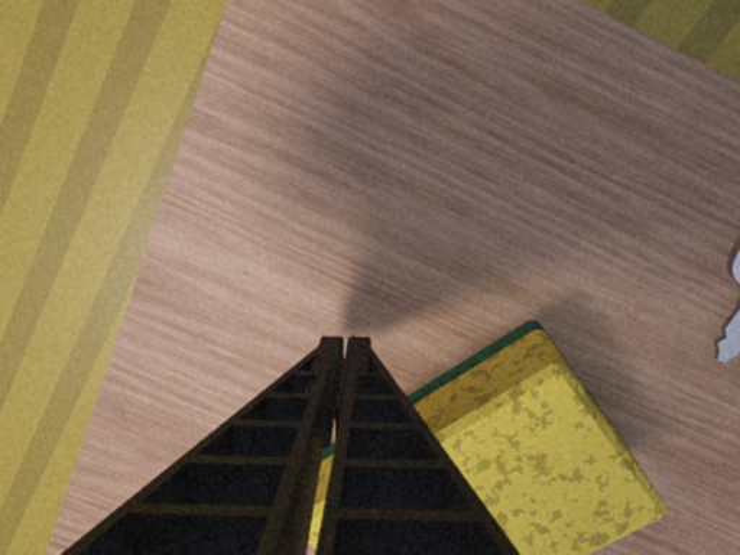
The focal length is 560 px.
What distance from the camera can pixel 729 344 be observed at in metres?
0.161

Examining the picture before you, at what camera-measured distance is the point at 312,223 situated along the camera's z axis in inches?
6.23

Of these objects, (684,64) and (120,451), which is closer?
(684,64)

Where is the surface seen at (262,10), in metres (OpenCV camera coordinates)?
(-0.027, -0.067, 0.141)

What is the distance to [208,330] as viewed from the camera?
170mm

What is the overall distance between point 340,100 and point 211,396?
0.099 meters

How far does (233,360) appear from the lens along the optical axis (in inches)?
6.83

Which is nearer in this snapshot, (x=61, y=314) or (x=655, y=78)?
(x=655, y=78)

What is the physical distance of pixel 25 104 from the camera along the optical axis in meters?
0.153

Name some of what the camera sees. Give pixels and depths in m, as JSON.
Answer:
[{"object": "sponge", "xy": [532, 448], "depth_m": 0.144}]

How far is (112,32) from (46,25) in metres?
0.017

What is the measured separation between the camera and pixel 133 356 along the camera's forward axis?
6.87 inches

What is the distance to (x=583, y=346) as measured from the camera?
0.166 m

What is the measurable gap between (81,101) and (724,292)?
18.6 centimetres

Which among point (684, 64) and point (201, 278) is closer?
point (684, 64)

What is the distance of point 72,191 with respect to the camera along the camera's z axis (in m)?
0.160

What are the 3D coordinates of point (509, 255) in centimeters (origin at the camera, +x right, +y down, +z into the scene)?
(3.9, -0.6, 15.8)

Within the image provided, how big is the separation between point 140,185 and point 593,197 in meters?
0.125
